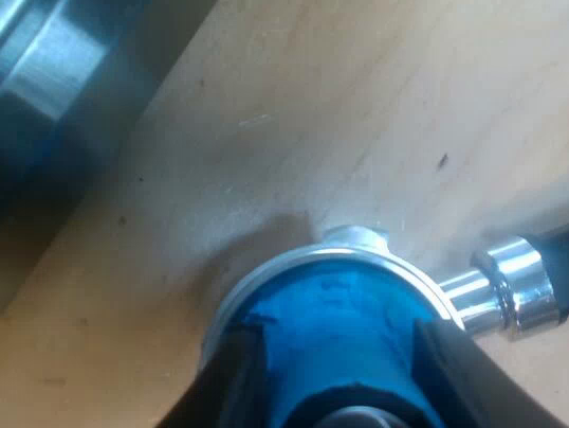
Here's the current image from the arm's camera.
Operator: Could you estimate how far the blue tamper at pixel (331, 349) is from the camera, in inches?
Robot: 4 inches
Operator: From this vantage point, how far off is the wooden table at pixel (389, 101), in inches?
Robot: 6 inches
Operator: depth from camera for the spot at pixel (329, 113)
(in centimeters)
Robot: 16 centimeters
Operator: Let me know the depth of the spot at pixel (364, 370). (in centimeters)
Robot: 8 centimeters
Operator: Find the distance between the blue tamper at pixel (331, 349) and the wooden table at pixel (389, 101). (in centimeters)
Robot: 8 centimeters
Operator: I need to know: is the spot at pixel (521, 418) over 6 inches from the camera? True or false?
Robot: false
